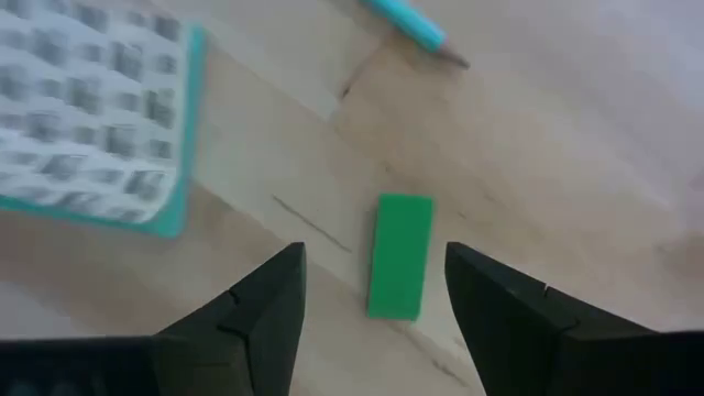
fingertip-to-teal pen @ x=426, y=32 lateral offset (centimetres; positive means right):
1.4
Fingers up or down in cam image for the teal pen @ x=426, y=32:
up
